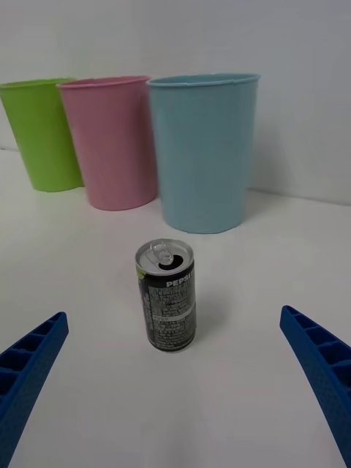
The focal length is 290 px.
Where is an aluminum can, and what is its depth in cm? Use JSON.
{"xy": [166, 297], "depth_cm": 24.7}
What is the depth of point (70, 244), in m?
0.465
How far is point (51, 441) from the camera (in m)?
0.223
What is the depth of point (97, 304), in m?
0.347
